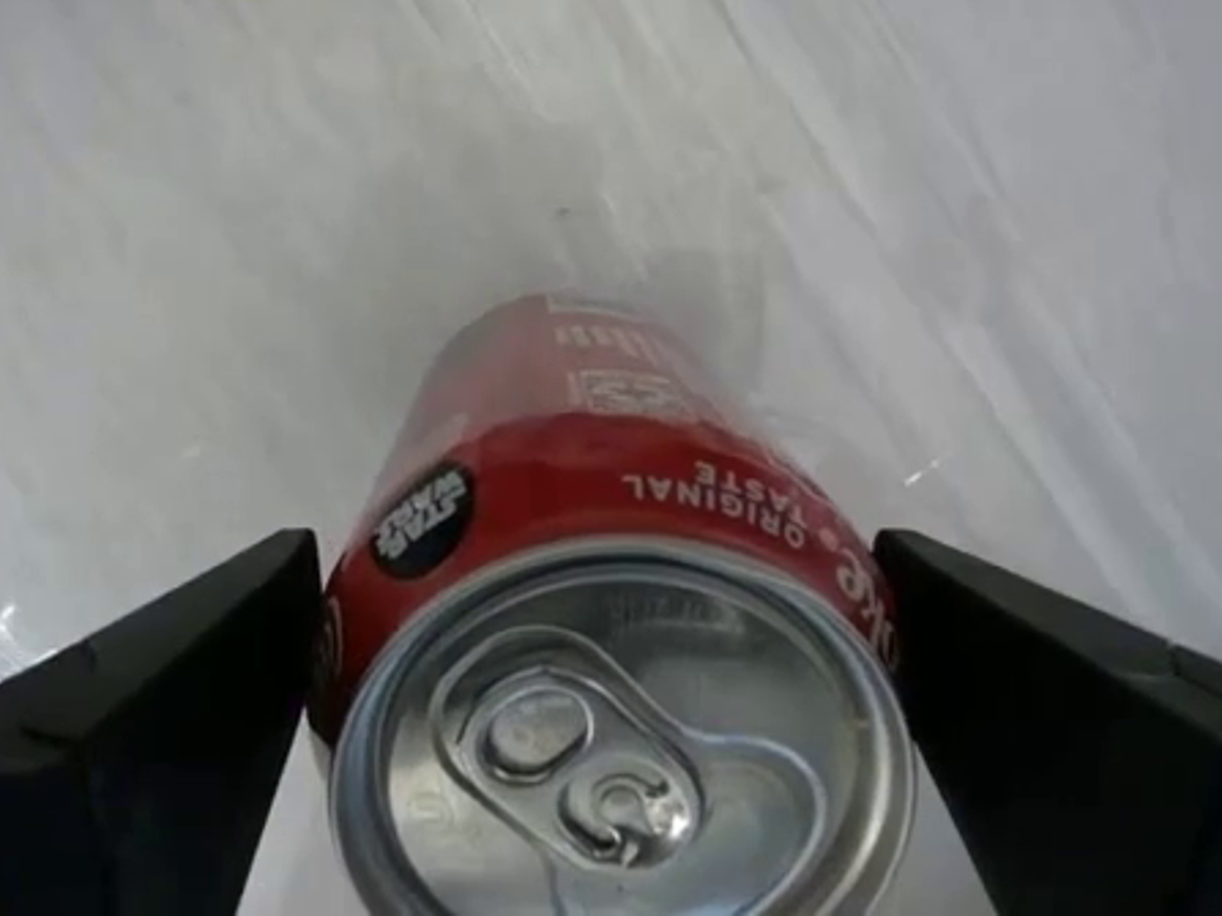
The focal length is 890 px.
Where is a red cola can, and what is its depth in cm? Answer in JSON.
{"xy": [602, 712], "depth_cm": 8.5}
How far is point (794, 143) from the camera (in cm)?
18.8
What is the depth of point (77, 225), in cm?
19.5
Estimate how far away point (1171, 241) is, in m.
0.19
